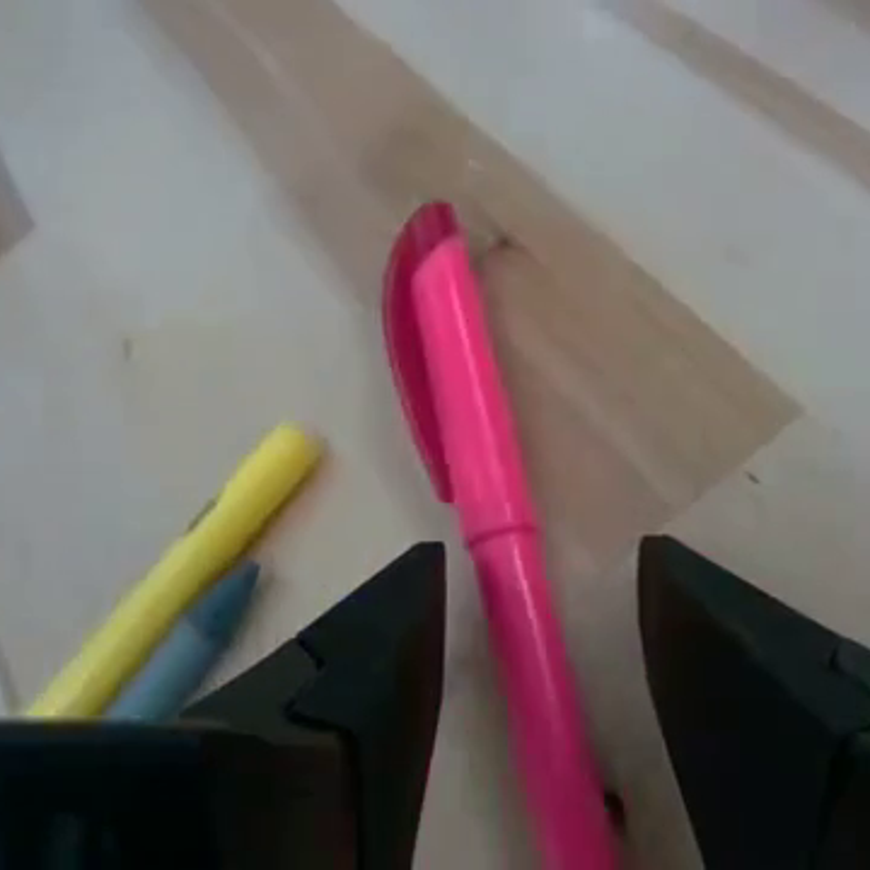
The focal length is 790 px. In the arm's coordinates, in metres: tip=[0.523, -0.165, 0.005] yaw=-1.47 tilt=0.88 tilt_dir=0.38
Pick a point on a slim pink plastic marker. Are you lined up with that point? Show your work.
Slim pink plastic marker: at (477, 506)
Going straight down, the gripper lands at: (546, 579)
Error right in the picture ≈ -0.009 m
Error up in the picture ≈ 0.011 m
Picture right, in the arm's axes = (cos(yaw), sin(yaw)) = (cos(-1.47), sin(-1.47)) = (0.101, -0.995)
Picture up, in the arm's axes = (-sin(yaw), cos(yaw)) = (0.995, 0.101)
Move = error right × picture right + error up × picture up = -0.009 × (0.101, -0.995) + 0.011 × (0.995, 0.101) = (0.010, 0.010) m
New position = tip + move = (0.523, -0.165) + (0.010, 0.010) = (0.533, -0.155) m
Length of the move = √(0.010² + 0.010²) = 0.014 m
Lined up (within 0.02 m)? 0.014 < 0.02, so yes
